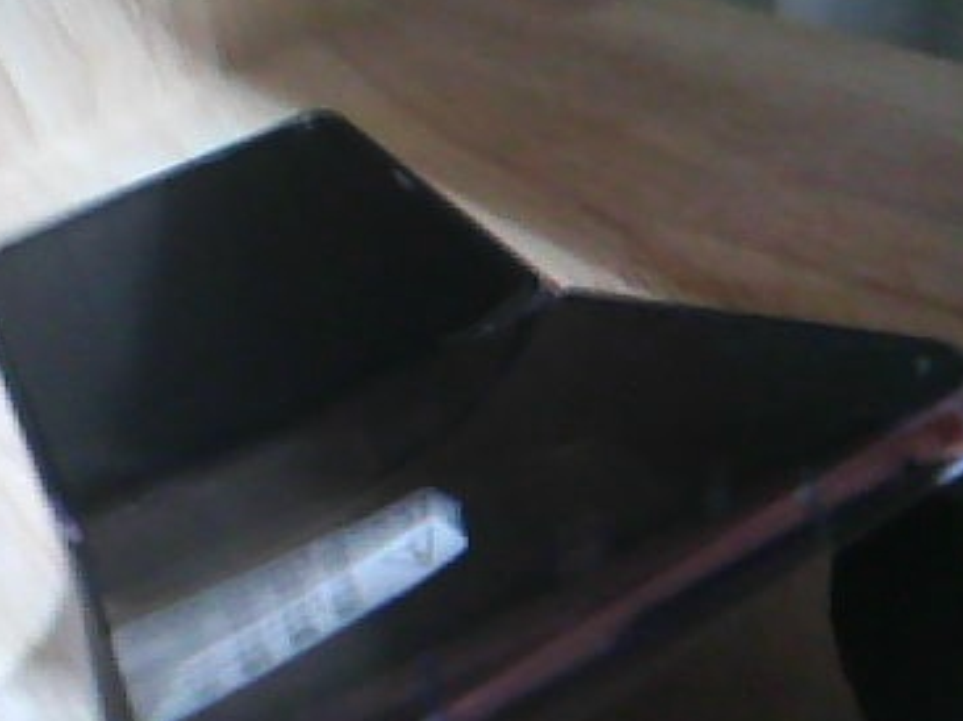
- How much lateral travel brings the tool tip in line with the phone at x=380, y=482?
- 0.3cm to the left
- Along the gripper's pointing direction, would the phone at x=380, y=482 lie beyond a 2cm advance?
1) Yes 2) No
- 2)
